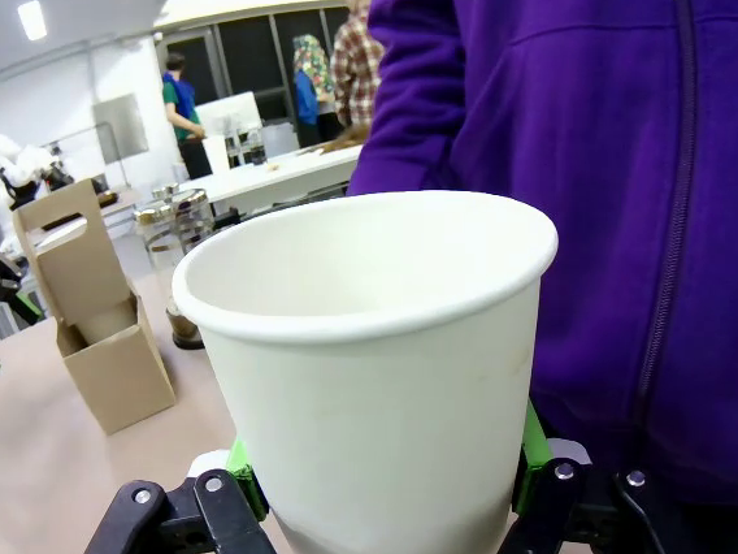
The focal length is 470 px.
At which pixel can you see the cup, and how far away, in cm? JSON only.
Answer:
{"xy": [374, 367], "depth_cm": 7.0}

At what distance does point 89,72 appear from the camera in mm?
4794

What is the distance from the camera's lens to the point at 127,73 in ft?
16.63

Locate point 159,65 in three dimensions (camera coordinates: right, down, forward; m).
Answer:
(-2.676, -2.721, 5.241)

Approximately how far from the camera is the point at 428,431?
0.08 metres

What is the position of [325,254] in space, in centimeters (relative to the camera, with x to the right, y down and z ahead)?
(-1.3, -0.7, 13.8)

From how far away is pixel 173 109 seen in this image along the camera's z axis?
3.73 metres

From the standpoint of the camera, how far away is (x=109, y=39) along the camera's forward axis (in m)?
4.82

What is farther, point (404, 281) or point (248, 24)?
point (248, 24)

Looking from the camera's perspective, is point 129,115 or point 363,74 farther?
point 129,115

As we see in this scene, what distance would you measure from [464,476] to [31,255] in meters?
0.44

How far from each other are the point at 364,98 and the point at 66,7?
3257 millimetres

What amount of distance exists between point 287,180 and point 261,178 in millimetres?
102

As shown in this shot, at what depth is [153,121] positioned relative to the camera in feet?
17.68

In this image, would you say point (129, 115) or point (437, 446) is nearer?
point (437, 446)

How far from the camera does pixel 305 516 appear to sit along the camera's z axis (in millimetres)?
91

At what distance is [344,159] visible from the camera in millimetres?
1732

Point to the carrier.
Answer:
(95,332)

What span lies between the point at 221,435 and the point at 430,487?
324 millimetres
